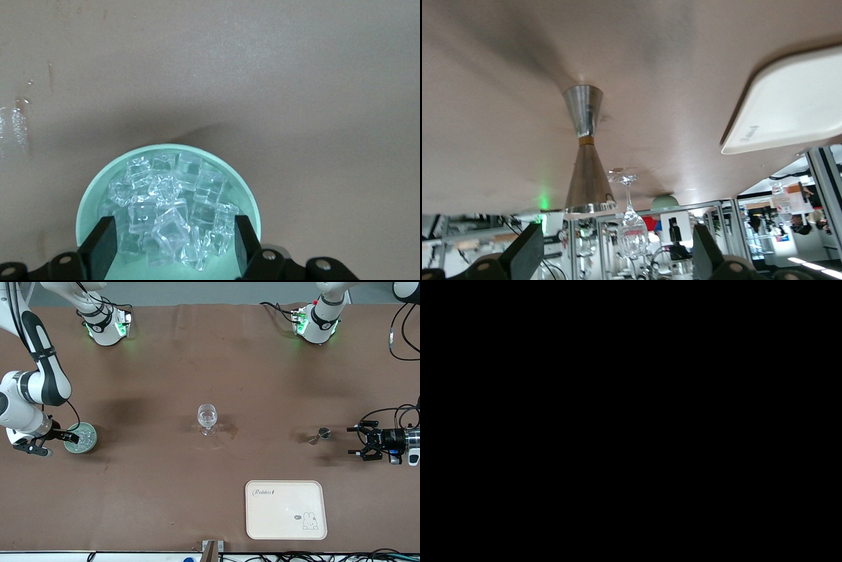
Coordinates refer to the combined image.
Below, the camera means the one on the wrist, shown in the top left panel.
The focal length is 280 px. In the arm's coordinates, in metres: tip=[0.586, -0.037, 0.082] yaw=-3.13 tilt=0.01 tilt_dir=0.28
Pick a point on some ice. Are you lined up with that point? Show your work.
Ice: at (170, 213)
Where the gripper would land: (179, 190)
Error right in the picture ≈ -0.008 m
Error up in the picture ≈ -0.021 m
Picture right, in the arm's axes = (cos(yaw), sin(yaw)) = (cos(-3.13), sin(-3.13)) = (-1.000, -0.012)
Picture up, in the arm's axes = (-sin(yaw), cos(yaw)) = (0.012, -1.000)
Move = error right × picture right + error up × picture up = -0.008 × (-1.000, -0.012) + (-0.021) × (0.012, -1.000) = (0.008, 0.021) m
Target = tip + move = (0.586, -0.037) + (0.008, 0.021) = (0.594, -0.016) m
Length of the move = √(0.008² + 0.021²) = 0.022 m
Lined up (within 0.02 m)? 0.022 ≥ 0.02, so no
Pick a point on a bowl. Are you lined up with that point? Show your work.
Bowl: at (245, 195)
Where the gripper would land: (179, 190)
Error right in the picture ≈ 0.050 m
Error up in the picture ≈ 0.001 m
Picture right, in the arm's axes = (cos(yaw), sin(yaw)) = (cos(-3.13), sin(-3.13)) = (-1.000, -0.012)
Picture up, in the arm's axes = (-sin(yaw), cos(yaw)) = (0.012, -1.000)
Move = error right × picture right + error up × picture up = 0.050 × (-1.000, -0.012) + 0.001 × (0.012, -1.000) = (-0.050, -0.002) m
Target = tip + move = (0.586, -0.037) + (-0.050, -0.002) = (0.536, -0.039) m
Length of the move = √((-0.050)² + (-0.002)²) = 0.050 m
Lined up (within 0.02 m)? 0.050 ≥ 0.02, so no
